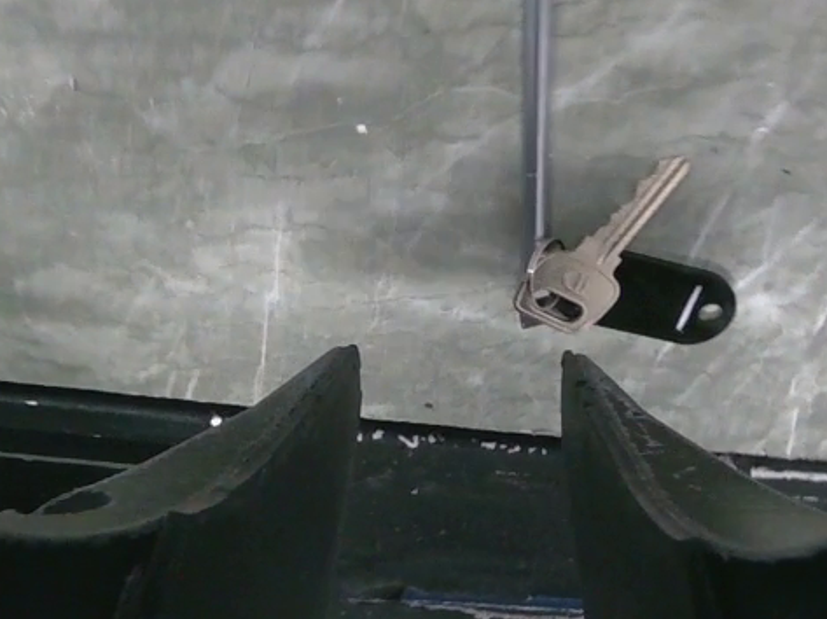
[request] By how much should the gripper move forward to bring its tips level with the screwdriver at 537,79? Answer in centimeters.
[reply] 5.5 cm
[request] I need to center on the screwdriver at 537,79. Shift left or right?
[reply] right
